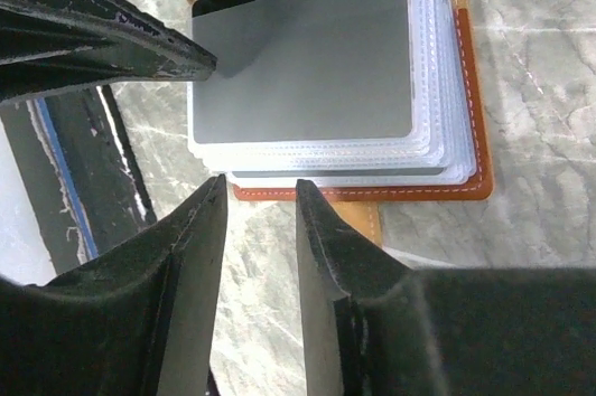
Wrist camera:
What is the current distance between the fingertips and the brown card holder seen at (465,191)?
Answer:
about 6.3 centimetres
